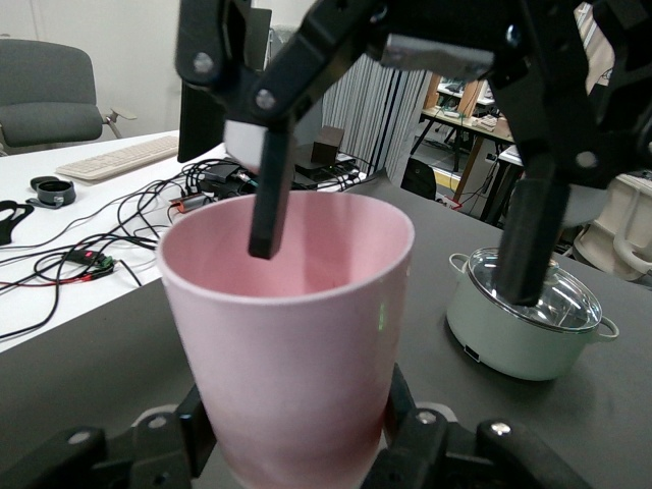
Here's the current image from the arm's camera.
Question: is the cup at (295,336) nearer to camera compared to point (479,446)
A: Yes B: No
Answer: A

Question: How far back from the lens is point (557,187)?
A: 5.0 inches B: 3.1 inches
Answer: A

Question: Need depth of point (591,462) from the camera.
A: 23.0 inches B: 35.8 inches
Answer: A

Question: For the log: distance between point (393,193) and the cup at (295,336)?
A: 192.1 inches B: 98.6 inches C: 26.0 inches D: 50.6 inches
Answer: D

Question: In this picture, how far from the camera is point (158,143)?
A: 51.1 inches B: 35.9 inches
Answer: A

Question: Compare point (393,193) with point (109,192): which one is closer to the camera?
A: point (109,192) B: point (393,193)
Answer: A

Question: What's the depth to point (576,83)?
A: 3.2 inches B: 4.6 inches
Answer: B

